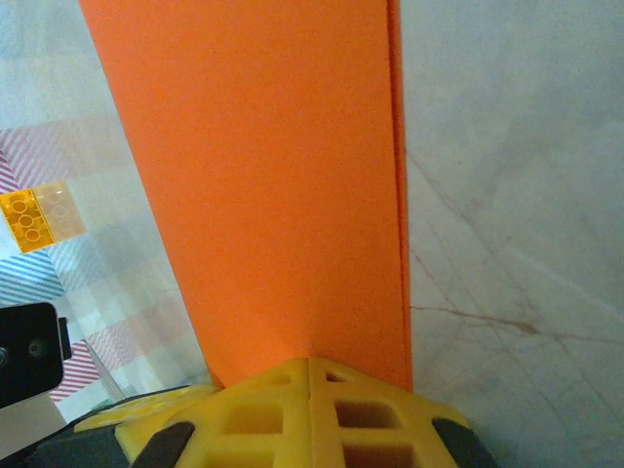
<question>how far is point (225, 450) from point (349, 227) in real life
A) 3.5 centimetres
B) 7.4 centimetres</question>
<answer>A</answer>
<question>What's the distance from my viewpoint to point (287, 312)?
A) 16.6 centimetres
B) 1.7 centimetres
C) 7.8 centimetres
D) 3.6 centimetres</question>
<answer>C</answer>
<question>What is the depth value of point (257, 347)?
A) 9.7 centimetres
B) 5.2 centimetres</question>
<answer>A</answer>
